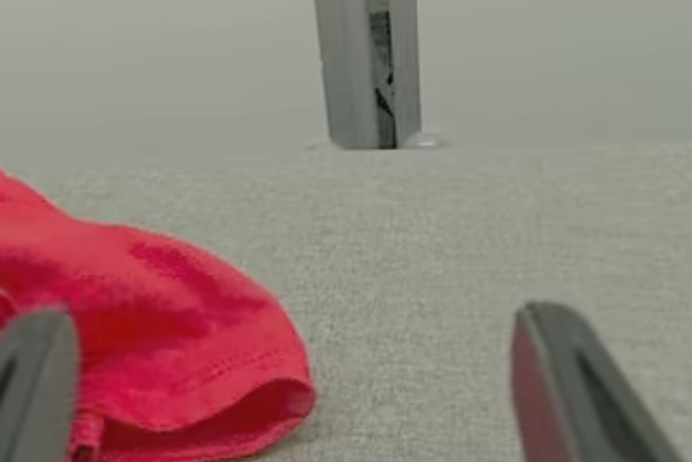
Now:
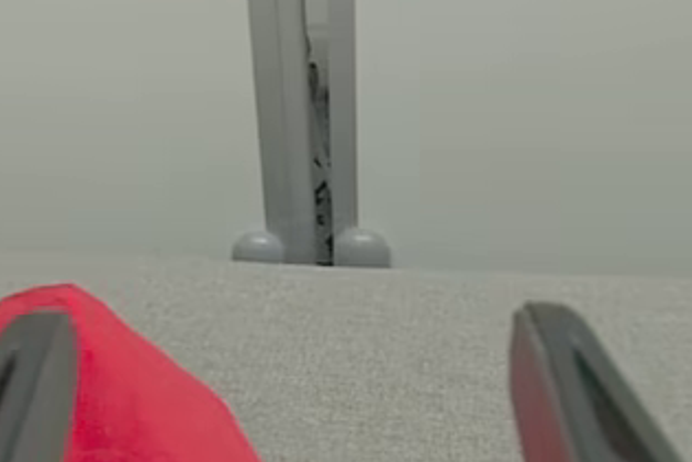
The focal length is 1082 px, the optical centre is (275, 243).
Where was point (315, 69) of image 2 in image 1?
out of view
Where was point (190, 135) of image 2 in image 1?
[248, 58]
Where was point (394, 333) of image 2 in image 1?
[499, 205]
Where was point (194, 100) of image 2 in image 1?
[252, 22]
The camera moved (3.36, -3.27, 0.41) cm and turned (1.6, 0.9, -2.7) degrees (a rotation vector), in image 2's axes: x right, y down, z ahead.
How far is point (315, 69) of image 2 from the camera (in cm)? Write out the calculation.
In image 1: out of view, so can't triangulate
Depth ≈ 71.8 cm
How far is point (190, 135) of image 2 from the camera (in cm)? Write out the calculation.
In image 1: (248, 58)
Lens distortion: small
Without the rotation = (248, 58) rotated by (-1.6, -0.9, 2.7) degrees = (239, 87)
Shift in x = 239 - 190 = 49 px
Pixels from centre = 239 - 275 = -36 px
Depth = (focal length * move right - pixels from centre * move ahead) / shift = (1082 * 3.36 - (-36) * 0.41) / 49 = (3635.52 - (-14.76)) / 49 = 3650.28 / 49 = 74.5 cm
